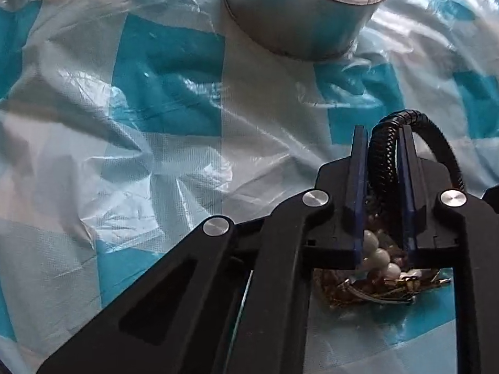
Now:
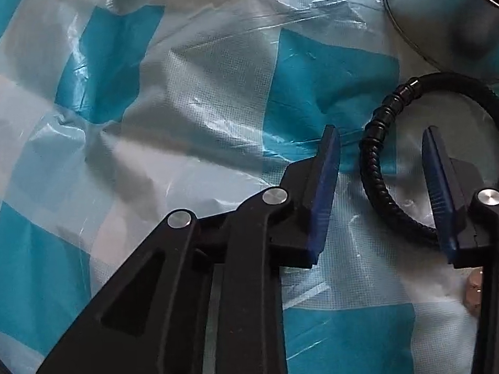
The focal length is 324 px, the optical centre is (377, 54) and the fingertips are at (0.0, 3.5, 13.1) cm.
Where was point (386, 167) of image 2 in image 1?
[213, 130]
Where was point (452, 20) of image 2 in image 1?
[270, 3]
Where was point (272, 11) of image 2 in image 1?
out of view
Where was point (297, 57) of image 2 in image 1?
[139, 37]
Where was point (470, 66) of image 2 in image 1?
[294, 45]
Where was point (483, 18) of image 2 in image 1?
[299, 1]
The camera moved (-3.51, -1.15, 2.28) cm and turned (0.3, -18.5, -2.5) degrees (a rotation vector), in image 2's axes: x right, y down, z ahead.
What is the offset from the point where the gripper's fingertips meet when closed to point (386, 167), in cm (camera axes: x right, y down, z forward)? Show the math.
In image 1: (213, 130)
Lens distortion: too large to triangulate
Depth ≈ 12.0 cm
Right of the camera ≈ 0.4 cm
Down from the camera ≈ 4.4 cm
Offset = (right, down, depth) - fingertips = (0.4, 4.4, 12.0) - (0.0, 3.5, 13.1) = (0.4, 0.9, -1.1) cm
Between the fingers? yes
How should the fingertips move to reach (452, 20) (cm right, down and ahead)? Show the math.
In image 1: (270, 3)
Lens distortion: too large to triangulate
Depth ≈ 14.6 cm
Right of the camera = (x - centre x) × depth / focal length = (452 - 377) × 14.6 / 324 = 3.4 cm
Down from the camera = (y - centre y) × depth / focal length = (20 - 54) × 14.6 / 324 = -1.5 cm
Offset = (right, down, depth) - fingertips = (3.4, -1.5, 14.6) - (0.0, 3.5, 13.1) = (3.4, -5.0, 1.5) cm
Between the fingers? no
